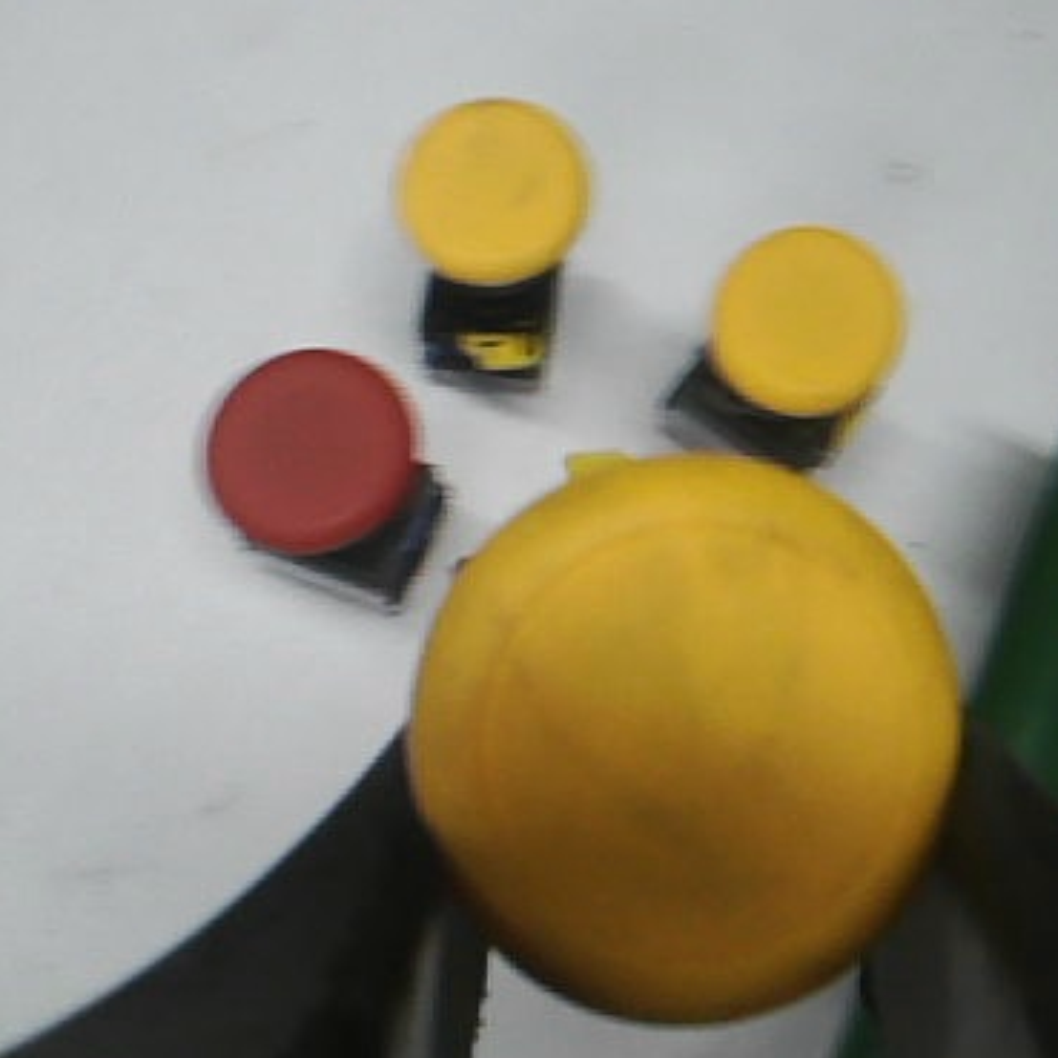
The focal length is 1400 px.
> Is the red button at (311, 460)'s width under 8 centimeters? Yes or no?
yes
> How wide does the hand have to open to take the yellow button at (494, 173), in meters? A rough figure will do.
Somewhere near 0.04 meters.
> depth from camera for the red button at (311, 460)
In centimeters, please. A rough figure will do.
Approximately 25 centimeters.
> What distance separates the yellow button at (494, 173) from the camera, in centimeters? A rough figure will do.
I'd estimate 27 centimeters.
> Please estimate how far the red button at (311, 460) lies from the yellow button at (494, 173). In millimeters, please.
Best guess: 65 millimeters.
